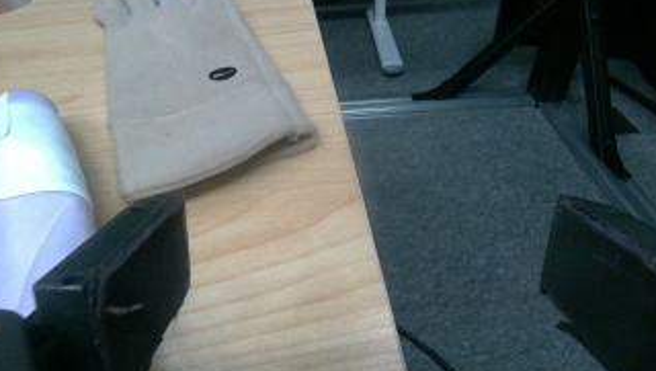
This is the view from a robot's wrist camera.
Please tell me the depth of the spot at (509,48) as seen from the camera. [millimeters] 1256 millimeters
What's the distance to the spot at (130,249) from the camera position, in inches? 2.8 inches
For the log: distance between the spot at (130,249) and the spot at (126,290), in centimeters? 0.7 centimeters
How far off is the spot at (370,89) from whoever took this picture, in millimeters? 1444 millimeters
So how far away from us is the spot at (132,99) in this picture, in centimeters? 22.0 centimeters
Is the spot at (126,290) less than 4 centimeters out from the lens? no
